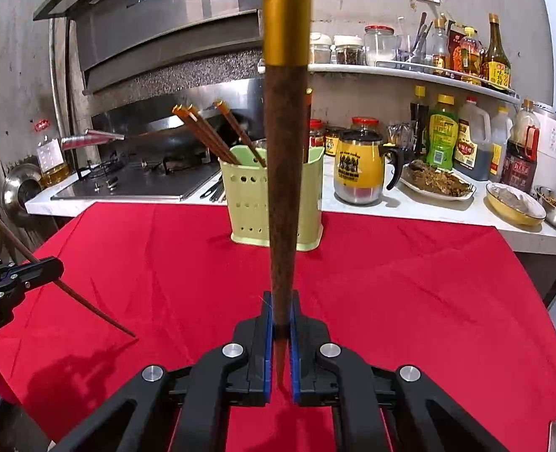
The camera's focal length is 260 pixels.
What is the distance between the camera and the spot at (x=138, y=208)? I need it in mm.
I'd estimate 538 mm.

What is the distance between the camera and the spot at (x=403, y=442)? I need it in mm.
I'd estimate 40 mm.

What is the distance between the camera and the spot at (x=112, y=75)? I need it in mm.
I'd estimate 796 mm.

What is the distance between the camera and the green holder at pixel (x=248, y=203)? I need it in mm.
I'd estimate 366 mm.

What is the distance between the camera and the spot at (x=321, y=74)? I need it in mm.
I'd estimate 705 mm.

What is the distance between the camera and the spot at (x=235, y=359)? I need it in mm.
I'd estimate 68 mm.

